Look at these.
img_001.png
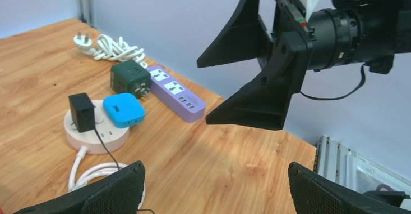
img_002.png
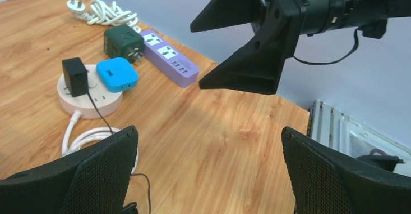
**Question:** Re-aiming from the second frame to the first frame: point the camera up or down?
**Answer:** up

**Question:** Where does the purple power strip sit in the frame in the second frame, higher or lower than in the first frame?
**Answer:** higher

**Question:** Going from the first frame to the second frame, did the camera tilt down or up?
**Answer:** down

